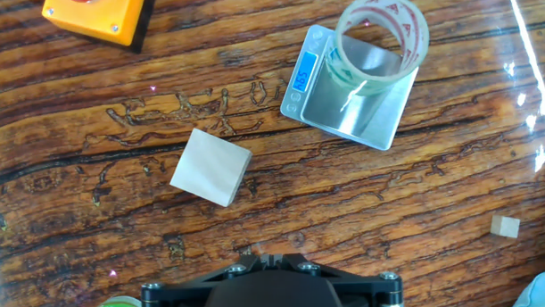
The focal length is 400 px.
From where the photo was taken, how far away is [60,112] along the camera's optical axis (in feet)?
1.468

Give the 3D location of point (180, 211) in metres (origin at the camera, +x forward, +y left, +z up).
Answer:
(0.442, 0.101, -0.064)

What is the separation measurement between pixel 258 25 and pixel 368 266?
294mm

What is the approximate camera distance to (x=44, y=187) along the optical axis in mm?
442

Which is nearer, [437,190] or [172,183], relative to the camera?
[172,183]

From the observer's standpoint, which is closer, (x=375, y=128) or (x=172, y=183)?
(x=172, y=183)

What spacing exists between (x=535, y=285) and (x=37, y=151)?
542 millimetres

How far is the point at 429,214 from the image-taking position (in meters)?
0.445

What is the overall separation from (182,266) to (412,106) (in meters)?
0.309

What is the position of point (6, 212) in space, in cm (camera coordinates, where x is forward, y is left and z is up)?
(44.0, 29.0, -6.5)

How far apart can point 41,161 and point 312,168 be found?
0.977ft

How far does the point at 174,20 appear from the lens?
0.454 metres

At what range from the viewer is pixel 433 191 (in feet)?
1.465

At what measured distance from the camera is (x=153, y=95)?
1.474 feet

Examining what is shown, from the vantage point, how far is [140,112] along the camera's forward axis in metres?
0.448

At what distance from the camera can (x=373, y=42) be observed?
45.3cm

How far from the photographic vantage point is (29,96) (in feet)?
1.470

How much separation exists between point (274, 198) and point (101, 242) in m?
0.194

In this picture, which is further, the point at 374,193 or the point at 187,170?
the point at 374,193

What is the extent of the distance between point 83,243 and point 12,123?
0.154 metres

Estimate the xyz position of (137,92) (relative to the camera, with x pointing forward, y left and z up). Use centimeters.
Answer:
(44.9, 14.9, 6.8)
